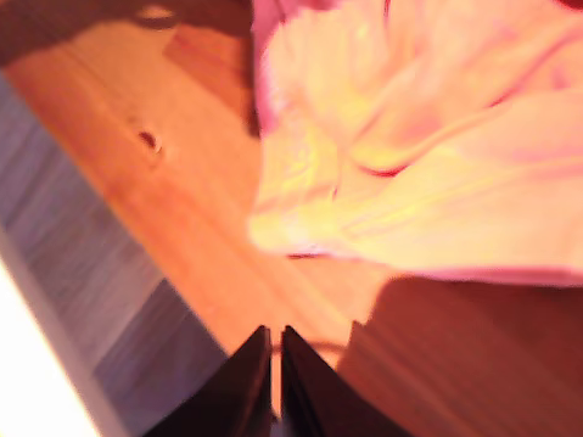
How far off is the underwear @ (454, 139) from whoever took this picture, in m? A rough figure will do. Tell me briefly.
=> Maybe 0.22 m.
Can you see whether the spot at pixel (0, 22) or the spot at pixel (431, 59) is farther from the camera? Tell me briefly.
=> The spot at pixel (0, 22) is farther.
Checking: how far is the spot at pixel (359, 179) from my camera right now, in m? A rough figure will do. Tell me briefly.
=> Its depth is about 0.24 m.
What is the direct line distance between the underwear @ (454, 139) and the spot at pixel (431, 59), in m? A rough figure will do. Tell me briefly.
=> About 0.04 m apart.
